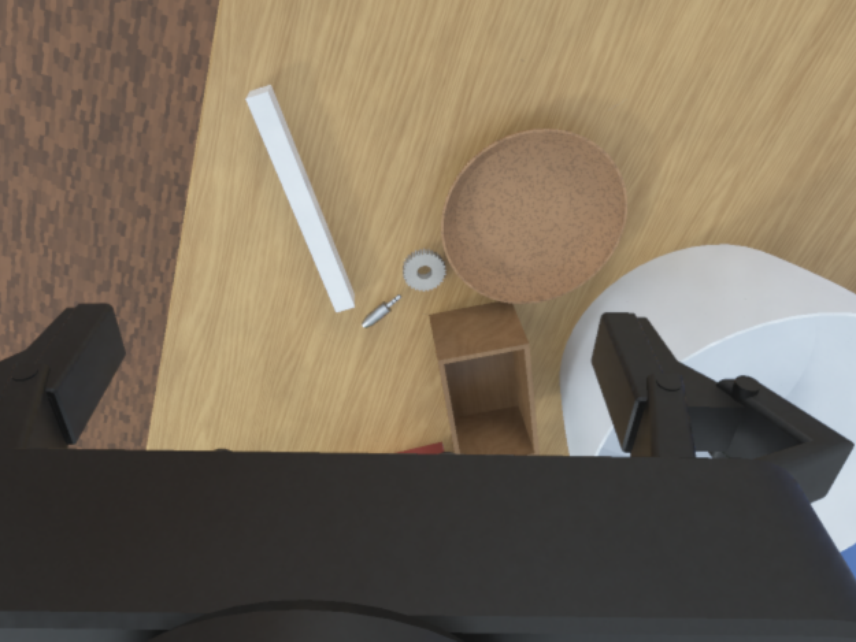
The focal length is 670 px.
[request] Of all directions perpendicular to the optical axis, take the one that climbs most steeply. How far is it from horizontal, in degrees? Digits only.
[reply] 33
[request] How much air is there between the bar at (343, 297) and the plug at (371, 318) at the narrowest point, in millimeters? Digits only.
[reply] 19
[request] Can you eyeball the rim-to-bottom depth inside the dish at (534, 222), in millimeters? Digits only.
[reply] 19
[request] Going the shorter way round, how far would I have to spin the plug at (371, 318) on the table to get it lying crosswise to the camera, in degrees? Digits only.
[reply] 41
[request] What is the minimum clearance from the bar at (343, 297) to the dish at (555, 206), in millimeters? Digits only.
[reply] 77
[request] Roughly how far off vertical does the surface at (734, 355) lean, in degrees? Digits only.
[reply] 90
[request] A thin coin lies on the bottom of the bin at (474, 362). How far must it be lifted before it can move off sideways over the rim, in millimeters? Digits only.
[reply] 60
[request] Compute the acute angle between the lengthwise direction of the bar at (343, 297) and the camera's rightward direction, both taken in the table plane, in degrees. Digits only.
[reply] 74
